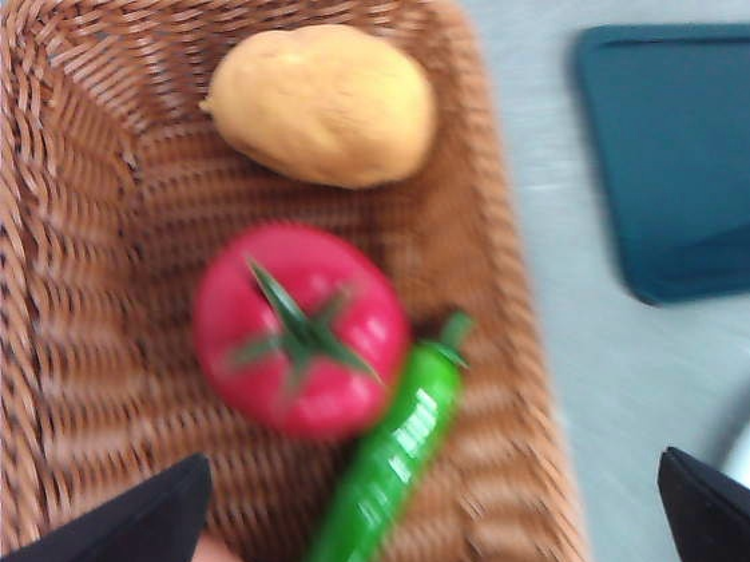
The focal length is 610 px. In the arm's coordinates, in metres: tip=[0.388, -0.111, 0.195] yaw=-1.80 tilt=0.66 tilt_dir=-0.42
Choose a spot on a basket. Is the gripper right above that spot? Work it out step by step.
Basket: at (94, 256)
Where the gripper would land: (393, 485)
Error right in the picture ≈ -0.125 m
Error up in the picture ≈ 0.091 m
Picture right, in the arm's axes = (cos(yaw), sin(yaw)) = (cos(-1.80), sin(-1.80)) = (-0.227, -0.974)
Picture up, in the arm's axes = (-sin(yaw), cos(yaw)) = (0.974, -0.227)
Move = error right × picture right + error up × picture up = -0.125 × (-0.227, -0.974) + 0.091 × (0.974, -0.227) = (0.117, 0.101) m
Goal = tip + move = (0.388, -0.111) + (0.117, 0.101) = (0.505, -0.010) m
Distance to move = √(0.117² + 0.101²) = 0.155 m
Lined up (within 0.02 m)? 0.155 ≥ 0.02, so no
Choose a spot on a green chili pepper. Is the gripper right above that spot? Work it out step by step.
Green chili pepper: at (381, 489)
Where the gripper would land: (393, 485)
Error right in the picture ≈ -0.005 m
Error up in the picture ≈ -0.001 m
Picture right, in the arm's axes = (cos(yaw), sin(yaw)) = (cos(-1.80), sin(-1.80)) = (-0.227, -0.974)
Picture up, in the arm's axes = (-sin(yaw), cos(yaw)) = (0.974, -0.227)
Move = error right × picture right + error up × picture up = -0.005 × (-0.227, -0.974) + (-0.001) × (0.974, -0.227) = (0.000, 0.005) m
Goal = tip + move = (0.388, -0.111) + (0.000, 0.005) = (0.388, -0.106) m
Distance to move = √(0.000² + 0.005²) = 0.005 m
Lined up (within 0.02 m)? 0.005 < 0.02, so yes
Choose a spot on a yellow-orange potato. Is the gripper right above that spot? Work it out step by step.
Yellow-orange potato: at (324, 102)
Where the gripper would land: (393, 485)
Error right in the picture ≈ -0.033 m
Error up in the picture ≈ 0.146 m
Picture right, in the arm's axes = (cos(yaw), sin(yaw)) = (cos(-1.80), sin(-1.80)) = (-0.227, -0.974)
Picture up, in the arm's axes = (-sin(yaw), cos(yaw)) = (0.974, -0.227)
Move = error right × picture right + error up × picture up = -0.033 × (-0.227, -0.974) + 0.146 × (0.974, -0.227) = (0.150, -0.001) m
Goal = tip + move = (0.388, -0.111) + (0.150, -0.001) = (0.538, -0.112) m
Distance to move = √(0.150² + (-0.001)²) = 0.150 m
Lined up (within 0.02 m)? 0.150 ≥ 0.02, so no
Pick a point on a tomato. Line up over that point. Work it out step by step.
Tomato: at (301, 331)
Where the gripper would land: (393, 485)
Error right in the picture ≈ -0.037 m
Error up in the picture ≈ 0.052 m
Picture right, in the arm's axes = (cos(yaw), sin(yaw)) = (cos(-1.80), sin(-1.80)) = (-0.227, -0.974)
Picture up, in the arm's axes = (-sin(yaw), cos(yaw)) = (0.974, -0.227)
Move = error right × picture right + error up × picture up = -0.037 × (-0.227, -0.974) + 0.052 × (0.974, -0.227) = (0.059, 0.024) m
Goal = tip + move = (0.388, -0.111) + (0.059, 0.024) = (0.447, -0.087) m
Distance to move = √(0.059² + 0.024²) = 0.064 m
Lined up before moving (within 0.02 m)? 0.064 ≥ 0.02, so no
